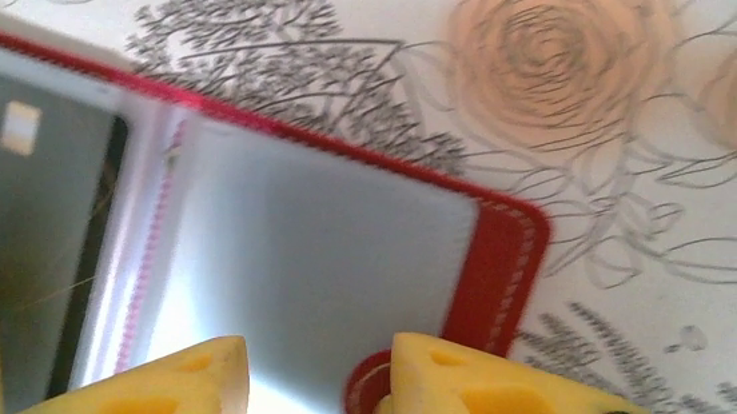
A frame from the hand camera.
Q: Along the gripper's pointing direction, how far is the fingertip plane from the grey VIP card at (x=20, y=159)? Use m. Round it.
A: 0.05
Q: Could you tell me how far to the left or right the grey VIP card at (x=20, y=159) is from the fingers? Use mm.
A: 75 to the left
